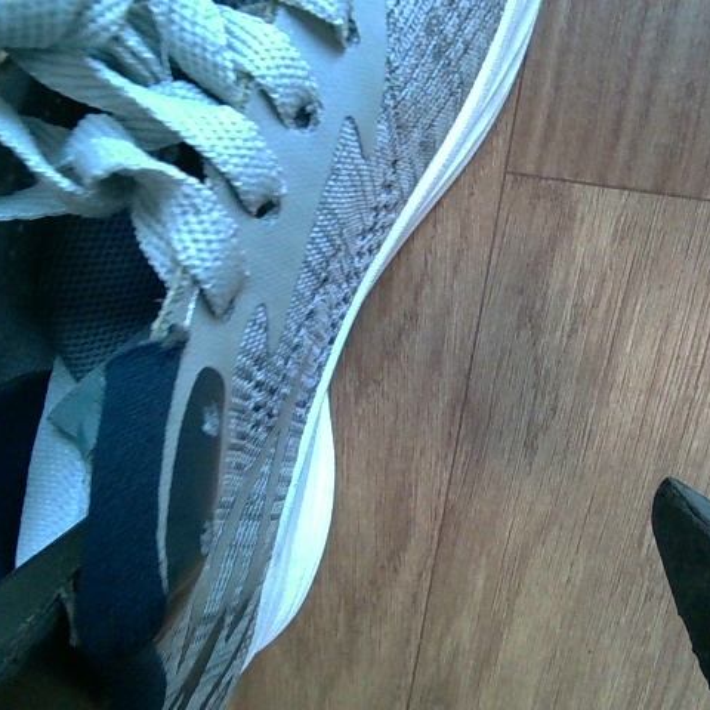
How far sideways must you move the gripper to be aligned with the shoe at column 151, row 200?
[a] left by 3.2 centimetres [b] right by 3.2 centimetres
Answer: [a]
